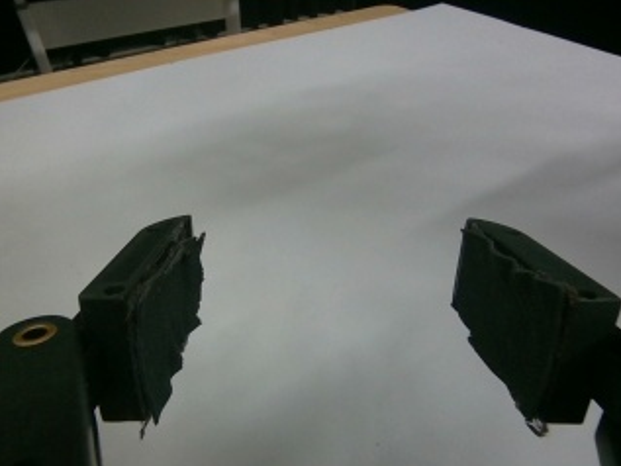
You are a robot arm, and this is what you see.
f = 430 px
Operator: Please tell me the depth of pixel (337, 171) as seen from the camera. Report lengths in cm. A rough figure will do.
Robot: 29
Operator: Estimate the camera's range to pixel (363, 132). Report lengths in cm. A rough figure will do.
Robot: 33
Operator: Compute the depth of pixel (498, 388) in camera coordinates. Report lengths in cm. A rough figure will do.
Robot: 18
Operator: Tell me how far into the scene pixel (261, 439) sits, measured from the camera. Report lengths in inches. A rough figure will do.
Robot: 6
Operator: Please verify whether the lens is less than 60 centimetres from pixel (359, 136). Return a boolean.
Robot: True
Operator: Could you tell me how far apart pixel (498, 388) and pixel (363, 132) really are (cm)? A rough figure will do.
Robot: 21
